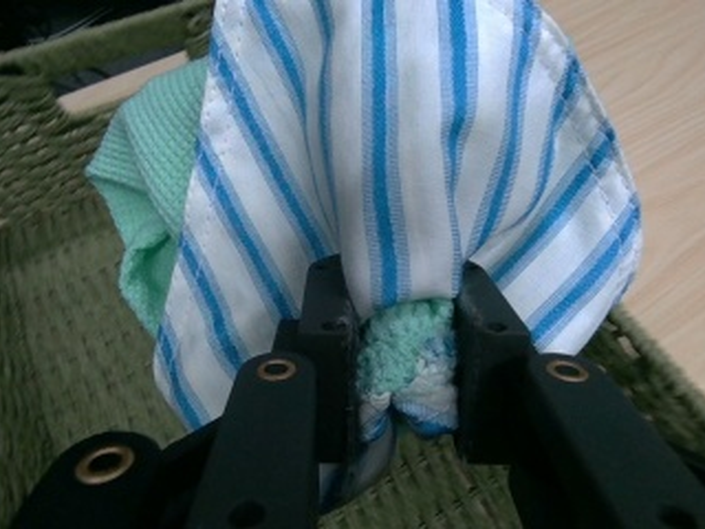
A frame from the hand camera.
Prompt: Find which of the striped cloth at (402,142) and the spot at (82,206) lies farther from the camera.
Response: spot at (82,206)

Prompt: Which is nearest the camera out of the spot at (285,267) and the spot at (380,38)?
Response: spot at (380,38)

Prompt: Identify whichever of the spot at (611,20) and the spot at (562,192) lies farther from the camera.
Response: spot at (611,20)

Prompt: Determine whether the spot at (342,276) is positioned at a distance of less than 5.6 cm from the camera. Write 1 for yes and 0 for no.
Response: 0

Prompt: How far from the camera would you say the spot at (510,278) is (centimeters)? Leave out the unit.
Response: 10.4

